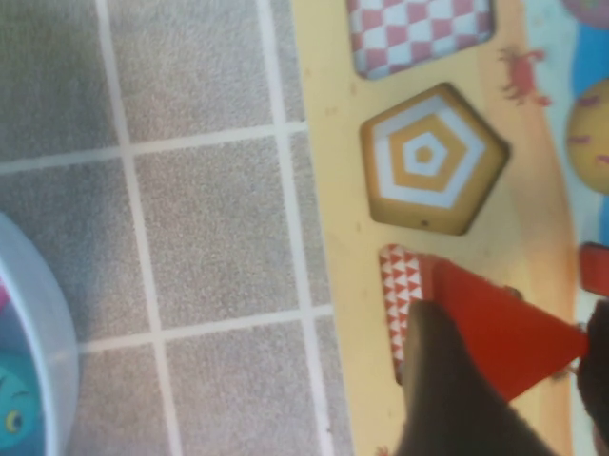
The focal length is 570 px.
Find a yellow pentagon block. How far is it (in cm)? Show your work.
Location: (434, 161)
Edge pixels: (428, 90), (445, 232)
Size in the image = sqrt((445 - 428)^2 + (232 - 90)^2) = 143 px
Actual size: about 3.6 cm
Depth = focal length * actual size / size in the image = 570 * 3.6 / 143 = 14.3 cm
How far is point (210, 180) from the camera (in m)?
0.148
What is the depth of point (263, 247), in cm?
15.0
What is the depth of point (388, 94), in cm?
14.5
